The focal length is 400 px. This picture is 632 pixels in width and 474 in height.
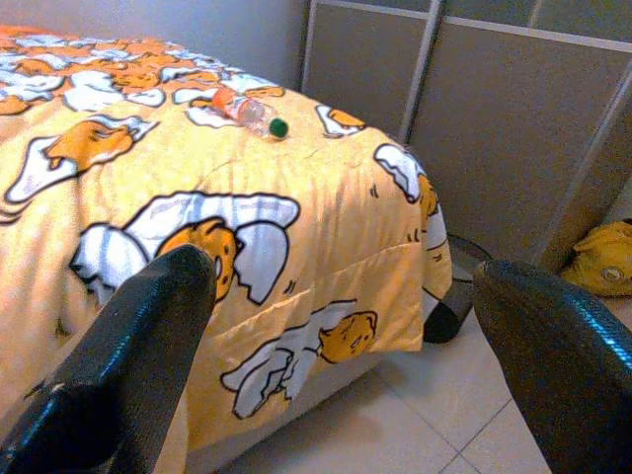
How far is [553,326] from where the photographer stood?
72mm

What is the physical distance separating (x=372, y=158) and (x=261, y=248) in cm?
27.6

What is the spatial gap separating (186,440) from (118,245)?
0.863ft

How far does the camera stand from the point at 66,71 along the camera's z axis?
2.820 ft

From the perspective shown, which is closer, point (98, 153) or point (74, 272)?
point (74, 272)

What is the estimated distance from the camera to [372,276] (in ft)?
2.33

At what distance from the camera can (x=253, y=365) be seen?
573 millimetres

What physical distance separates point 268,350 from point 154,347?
0.53 meters

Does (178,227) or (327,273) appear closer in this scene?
(178,227)

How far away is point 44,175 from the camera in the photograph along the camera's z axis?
44.8 centimetres

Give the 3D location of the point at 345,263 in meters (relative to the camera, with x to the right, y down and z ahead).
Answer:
(0.051, 0.048, 0.652)

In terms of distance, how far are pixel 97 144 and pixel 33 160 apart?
0.08 m

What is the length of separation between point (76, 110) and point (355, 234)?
0.49m

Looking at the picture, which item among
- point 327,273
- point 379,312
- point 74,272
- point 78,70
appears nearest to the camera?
point 74,272

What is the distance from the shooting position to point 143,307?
0.07m

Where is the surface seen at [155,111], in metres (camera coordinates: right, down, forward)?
(-0.269, -0.209, 0.679)

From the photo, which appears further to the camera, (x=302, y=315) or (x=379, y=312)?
(x=379, y=312)

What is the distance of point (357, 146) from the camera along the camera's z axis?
704 millimetres

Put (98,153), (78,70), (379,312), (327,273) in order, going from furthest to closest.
(78,70)
(379,312)
(327,273)
(98,153)

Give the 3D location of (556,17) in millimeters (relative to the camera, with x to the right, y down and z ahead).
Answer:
(666, -594, 1090)

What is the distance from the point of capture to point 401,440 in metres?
0.86

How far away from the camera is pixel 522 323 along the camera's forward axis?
0.268 ft

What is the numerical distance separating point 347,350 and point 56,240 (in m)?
0.52
